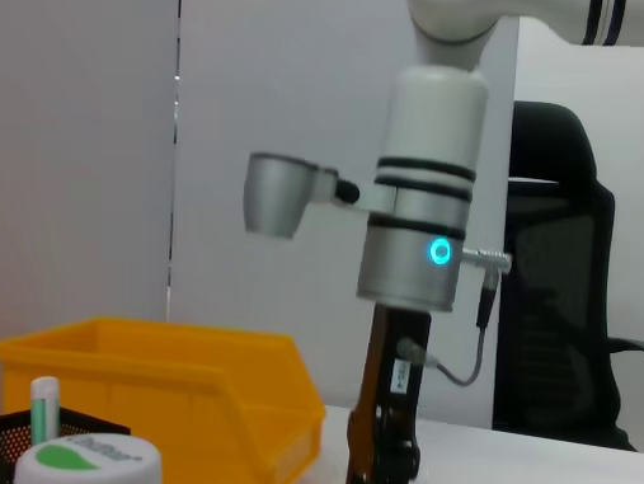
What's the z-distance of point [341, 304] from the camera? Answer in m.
approx. 0.901 m
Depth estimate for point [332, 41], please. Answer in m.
approx. 0.892 m
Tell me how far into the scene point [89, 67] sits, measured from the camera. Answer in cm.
approx. 76.5 cm
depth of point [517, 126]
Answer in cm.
approx. 182.7 cm
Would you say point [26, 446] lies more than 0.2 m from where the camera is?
yes
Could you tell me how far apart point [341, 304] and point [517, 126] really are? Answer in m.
approx. 1.082 m
